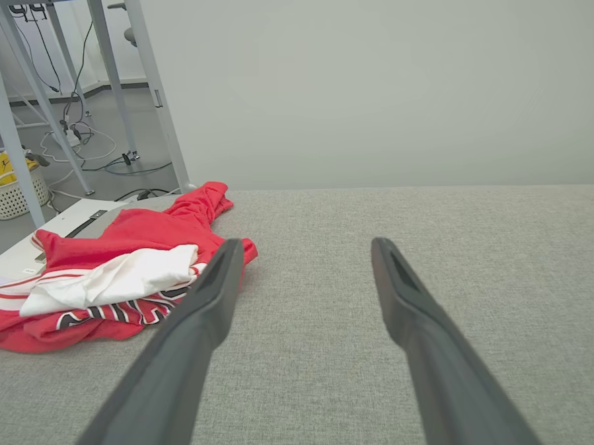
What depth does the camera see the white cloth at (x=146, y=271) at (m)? 0.257 metres
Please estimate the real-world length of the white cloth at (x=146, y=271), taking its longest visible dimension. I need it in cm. 14.2 centimetres
